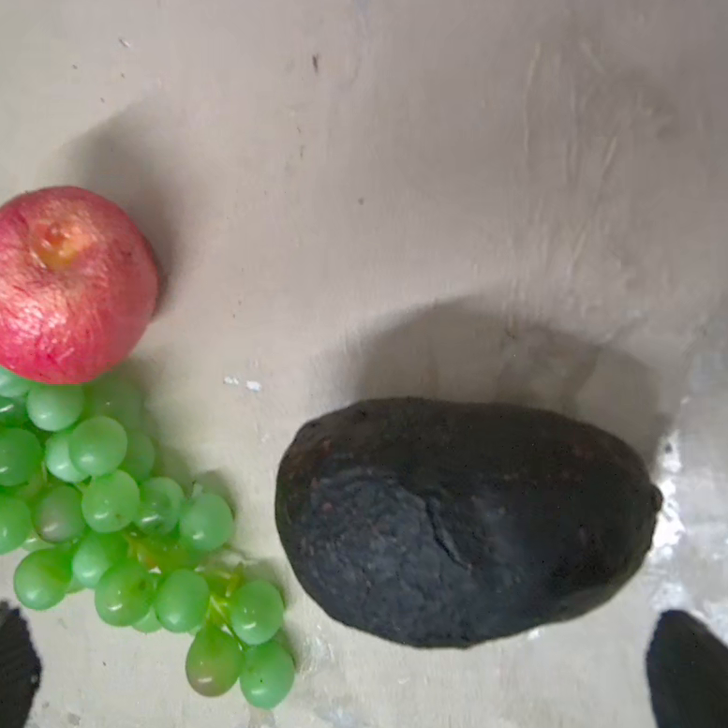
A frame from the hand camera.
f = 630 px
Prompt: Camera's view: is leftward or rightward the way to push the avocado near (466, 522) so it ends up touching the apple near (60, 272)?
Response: leftward

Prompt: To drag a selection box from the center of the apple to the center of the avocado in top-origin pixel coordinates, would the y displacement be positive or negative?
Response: positive

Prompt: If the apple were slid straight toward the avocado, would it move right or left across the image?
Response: right

